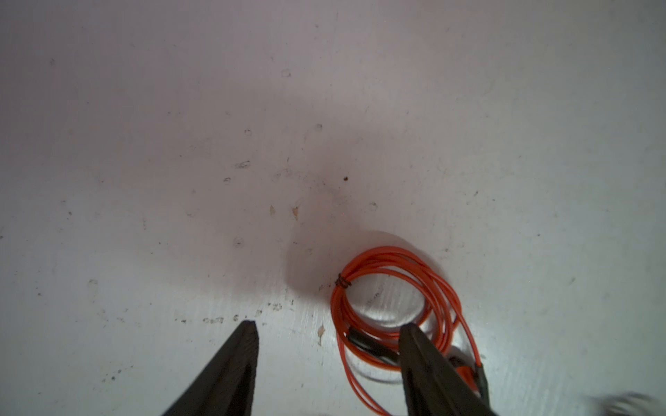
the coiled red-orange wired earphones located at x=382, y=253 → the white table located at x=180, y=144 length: 117 millimeters
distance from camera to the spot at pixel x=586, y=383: 118 millimeters
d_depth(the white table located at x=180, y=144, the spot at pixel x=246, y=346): 39 millimeters
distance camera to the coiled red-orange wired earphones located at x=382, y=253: 118 millimeters
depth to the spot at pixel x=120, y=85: 121 millimeters
